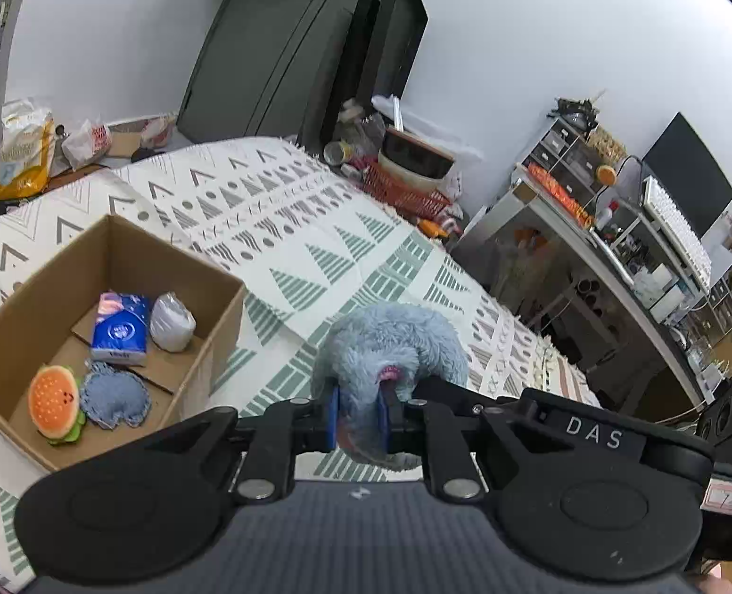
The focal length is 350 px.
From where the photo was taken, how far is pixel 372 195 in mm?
711

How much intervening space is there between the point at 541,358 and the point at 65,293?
712mm

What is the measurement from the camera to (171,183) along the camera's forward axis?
43.4cm

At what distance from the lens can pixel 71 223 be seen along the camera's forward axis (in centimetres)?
29.7

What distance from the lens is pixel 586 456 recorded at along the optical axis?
2.44 inches

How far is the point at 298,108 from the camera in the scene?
113.7 cm

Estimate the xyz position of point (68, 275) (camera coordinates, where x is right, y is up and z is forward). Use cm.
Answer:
(-24.1, 1.9, 20.9)

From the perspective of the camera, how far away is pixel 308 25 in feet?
3.171

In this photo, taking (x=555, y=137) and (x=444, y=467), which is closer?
(x=444, y=467)

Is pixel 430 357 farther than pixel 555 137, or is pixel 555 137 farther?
pixel 555 137

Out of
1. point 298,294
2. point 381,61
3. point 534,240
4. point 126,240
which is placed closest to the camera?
point 126,240

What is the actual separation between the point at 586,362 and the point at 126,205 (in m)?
1.209

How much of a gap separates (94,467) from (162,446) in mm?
20

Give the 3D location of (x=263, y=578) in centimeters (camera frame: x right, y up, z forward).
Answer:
(-1.5, -4.1, 3.7)

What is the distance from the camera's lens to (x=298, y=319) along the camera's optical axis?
1.212ft

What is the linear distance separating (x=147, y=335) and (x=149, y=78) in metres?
1.384

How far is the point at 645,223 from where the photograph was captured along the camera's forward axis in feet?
2.146

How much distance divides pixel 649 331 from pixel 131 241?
0.888m

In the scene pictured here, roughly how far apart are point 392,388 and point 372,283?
374 millimetres

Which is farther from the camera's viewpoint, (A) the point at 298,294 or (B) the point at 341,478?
(A) the point at 298,294

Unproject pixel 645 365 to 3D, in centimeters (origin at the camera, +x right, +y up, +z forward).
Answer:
(100.5, -24.1, 94.4)

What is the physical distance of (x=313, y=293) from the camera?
43.3cm

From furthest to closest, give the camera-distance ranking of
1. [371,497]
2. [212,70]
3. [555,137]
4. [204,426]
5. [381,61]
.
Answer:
[212,70] > [555,137] > [381,61] > [204,426] > [371,497]
